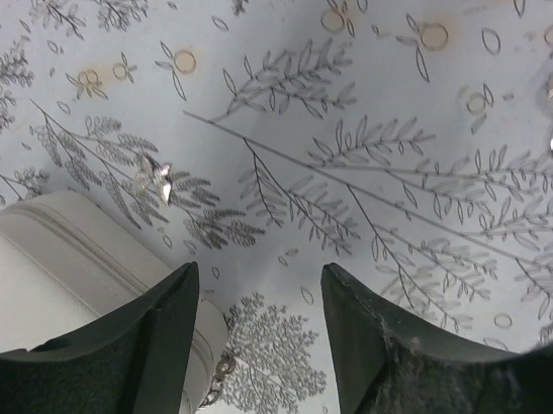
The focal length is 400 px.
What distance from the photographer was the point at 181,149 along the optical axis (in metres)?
0.16

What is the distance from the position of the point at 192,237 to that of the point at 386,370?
0.11m

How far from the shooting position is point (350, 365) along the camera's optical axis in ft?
0.34

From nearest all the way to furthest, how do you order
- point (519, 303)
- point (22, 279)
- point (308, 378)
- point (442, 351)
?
point (442, 351)
point (22, 279)
point (519, 303)
point (308, 378)

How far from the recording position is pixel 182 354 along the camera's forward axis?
116 mm

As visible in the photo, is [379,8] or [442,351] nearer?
[442,351]

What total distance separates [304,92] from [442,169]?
56mm

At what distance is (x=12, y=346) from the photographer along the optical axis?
0.13 meters

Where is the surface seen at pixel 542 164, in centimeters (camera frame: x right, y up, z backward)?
(9.0, 1.5, -13.7)

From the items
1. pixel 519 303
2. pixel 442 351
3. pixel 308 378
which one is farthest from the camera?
pixel 308 378

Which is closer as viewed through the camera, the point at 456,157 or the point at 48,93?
the point at 456,157

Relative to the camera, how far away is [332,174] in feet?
0.49

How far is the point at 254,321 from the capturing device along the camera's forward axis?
171 millimetres

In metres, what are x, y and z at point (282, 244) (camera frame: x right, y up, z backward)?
(0.002, -0.015, -0.160)

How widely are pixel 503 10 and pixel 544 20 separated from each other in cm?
1.2

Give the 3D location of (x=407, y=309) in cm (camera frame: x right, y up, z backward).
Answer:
(5.2, -4.1, -15.7)

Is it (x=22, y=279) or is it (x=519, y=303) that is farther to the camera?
(x=519, y=303)

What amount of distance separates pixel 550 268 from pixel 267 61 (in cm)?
12.7

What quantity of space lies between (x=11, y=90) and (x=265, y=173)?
0.12 meters

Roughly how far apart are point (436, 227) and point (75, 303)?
129 mm

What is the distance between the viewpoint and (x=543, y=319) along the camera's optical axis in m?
0.15

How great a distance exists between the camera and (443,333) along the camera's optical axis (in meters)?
0.08

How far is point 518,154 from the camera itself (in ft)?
0.45
